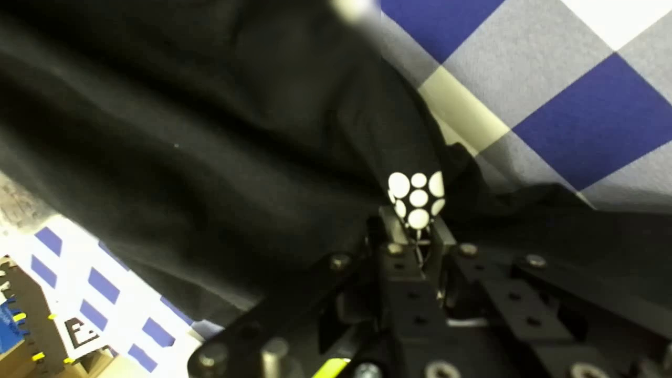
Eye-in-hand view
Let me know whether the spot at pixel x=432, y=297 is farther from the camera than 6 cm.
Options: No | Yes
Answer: Yes
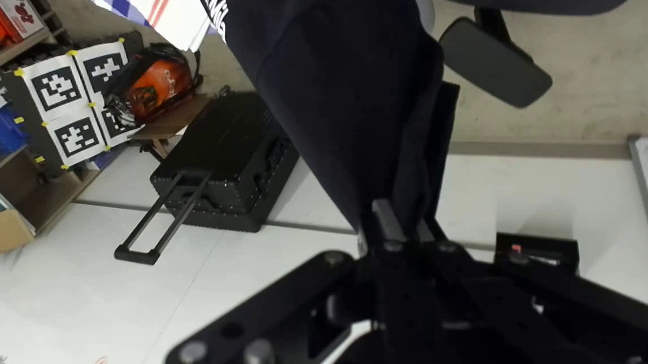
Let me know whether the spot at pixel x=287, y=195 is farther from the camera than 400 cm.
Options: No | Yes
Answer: No
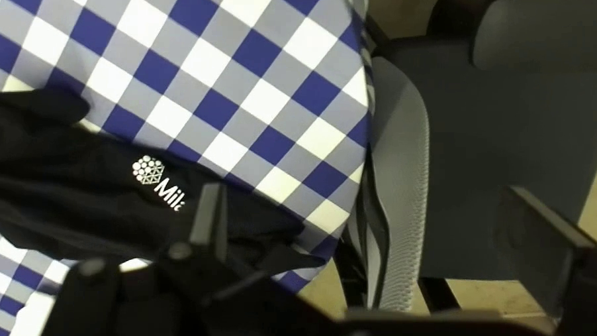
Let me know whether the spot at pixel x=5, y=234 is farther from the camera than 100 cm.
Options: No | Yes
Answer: No
